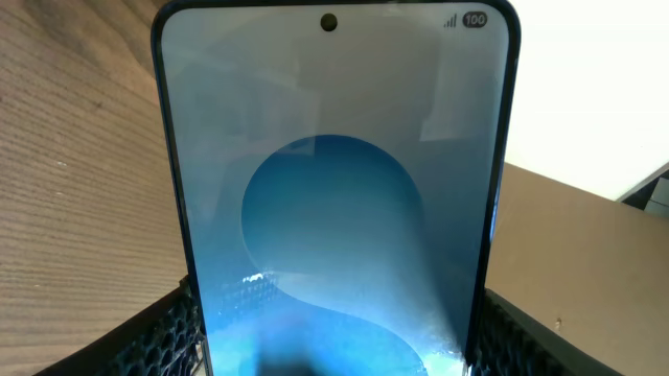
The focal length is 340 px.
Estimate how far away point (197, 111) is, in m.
0.07
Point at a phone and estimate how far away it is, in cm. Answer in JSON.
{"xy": [336, 99], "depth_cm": 7.1}
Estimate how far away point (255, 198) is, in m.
0.08
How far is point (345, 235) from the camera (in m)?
0.08
